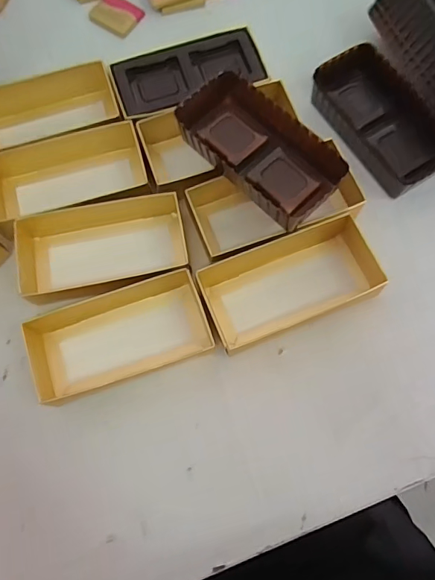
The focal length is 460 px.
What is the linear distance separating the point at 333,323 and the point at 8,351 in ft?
0.748

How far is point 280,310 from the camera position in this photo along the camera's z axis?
0.327 metres

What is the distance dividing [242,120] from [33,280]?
0.190 meters

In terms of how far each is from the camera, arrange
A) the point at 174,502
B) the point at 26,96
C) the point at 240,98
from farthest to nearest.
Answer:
the point at 26,96, the point at 240,98, the point at 174,502

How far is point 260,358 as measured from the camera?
31.5 cm

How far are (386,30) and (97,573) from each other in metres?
0.428

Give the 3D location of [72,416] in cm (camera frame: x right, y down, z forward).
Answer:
(-9.8, 8.6, 31.2)

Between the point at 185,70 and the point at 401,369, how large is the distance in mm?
271

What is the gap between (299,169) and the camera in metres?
0.314

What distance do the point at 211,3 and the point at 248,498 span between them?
1.313ft

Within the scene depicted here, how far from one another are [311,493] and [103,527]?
13.3cm

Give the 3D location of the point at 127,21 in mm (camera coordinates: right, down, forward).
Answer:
(-77, -230, 394)

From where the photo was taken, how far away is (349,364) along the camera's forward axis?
12.36 inches

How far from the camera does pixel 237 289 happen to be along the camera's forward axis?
0.332 metres

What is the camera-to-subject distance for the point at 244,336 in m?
0.319

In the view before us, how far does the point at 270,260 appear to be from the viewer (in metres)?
0.336

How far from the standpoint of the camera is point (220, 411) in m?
0.303

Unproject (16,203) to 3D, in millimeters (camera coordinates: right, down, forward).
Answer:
(-156, -67, 354)

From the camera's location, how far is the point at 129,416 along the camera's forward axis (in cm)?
31.2

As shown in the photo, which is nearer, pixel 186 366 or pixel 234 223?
pixel 186 366

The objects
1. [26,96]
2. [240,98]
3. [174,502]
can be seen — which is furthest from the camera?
[26,96]

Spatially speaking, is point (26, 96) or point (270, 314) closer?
point (270, 314)
